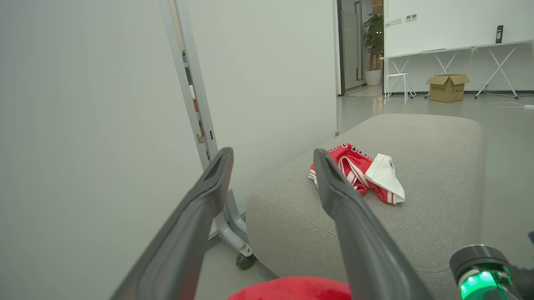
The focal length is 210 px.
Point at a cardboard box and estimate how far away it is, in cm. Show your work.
Position in the image: (447, 83)
Edges: (448, 74), (448, 102)
Apparent span = 102 - 74 = 28 px
Actual span ≈ 36.8 cm
Depth = focal length · actual span / apparent span = 210 · 36.8 / 28 = 276.0 cm
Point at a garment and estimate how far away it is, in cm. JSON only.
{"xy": [369, 174], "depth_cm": 48.4}
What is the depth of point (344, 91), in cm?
460.8
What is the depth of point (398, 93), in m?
3.586
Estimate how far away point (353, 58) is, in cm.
477.4
